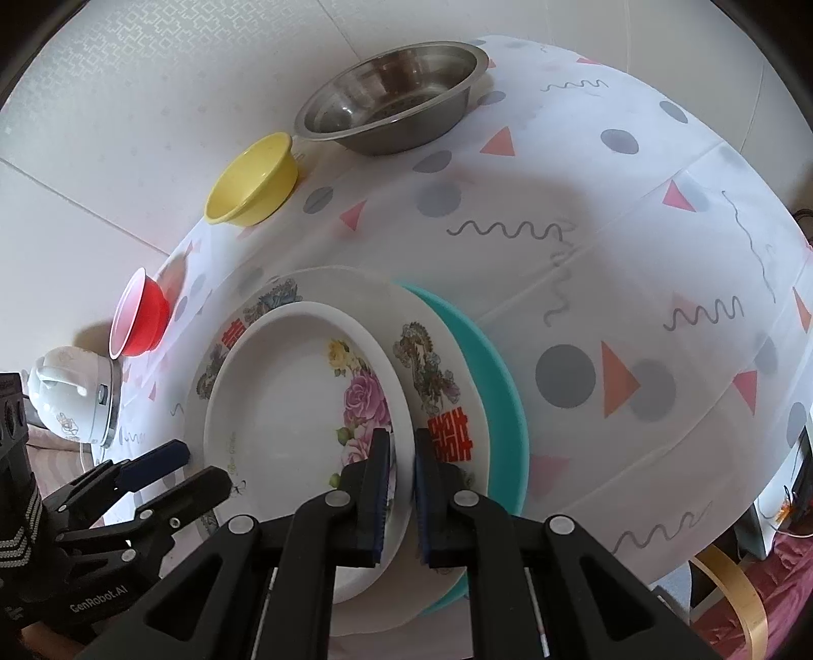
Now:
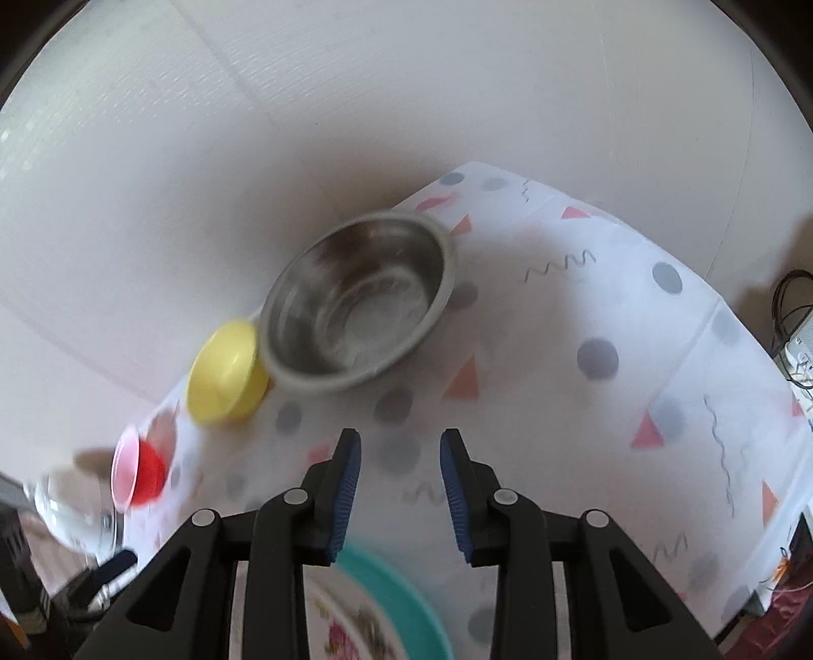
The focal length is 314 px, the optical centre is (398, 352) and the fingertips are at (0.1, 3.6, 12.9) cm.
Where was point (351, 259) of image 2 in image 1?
[387, 81]
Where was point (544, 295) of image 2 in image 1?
[565, 99]
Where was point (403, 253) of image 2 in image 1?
[437, 71]
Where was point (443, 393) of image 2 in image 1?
[481, 149]
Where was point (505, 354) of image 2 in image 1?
[536, 127]
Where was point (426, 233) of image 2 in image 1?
[459, 50]
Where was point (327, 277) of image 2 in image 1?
[367, 91]
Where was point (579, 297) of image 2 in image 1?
[597, 104]
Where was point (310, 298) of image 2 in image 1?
[352, 102]
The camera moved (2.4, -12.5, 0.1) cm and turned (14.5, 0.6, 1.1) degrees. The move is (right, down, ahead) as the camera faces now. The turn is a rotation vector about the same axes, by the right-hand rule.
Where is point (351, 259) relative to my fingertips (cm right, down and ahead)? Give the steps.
Same point in image 1: (387, 81)
Lens distortion: too large to triangulate
Depth by eye ~ 28.6 cm
Right of the camera ~ -4.5 cm
Down from the camera ~ -8.9 cm
Offset = (right, down, depth) - fingertips = (-4.5, -8.9, 28.6) - (0.1, 3.6, 12.9) = (-4.6, -12.5, 15.7) cm
Would closing now pinch that exact spot? no
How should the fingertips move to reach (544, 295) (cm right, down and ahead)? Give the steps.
Same point in image 1: (565, 99)
Lens distortion: too large to triangulate
Depth by eye ~ 22.1 cm
Right of the camera ~ 11.3 cm
Down from the camera ~ -4.4 cm
Offset = (right, down, depth) - fingertips = (11.3, -4.4, 22.1) - (0.1, 3.6, 12.9) = (11.2, -8.0, 9.2) cm
Would closing now pinch that exact spot? no
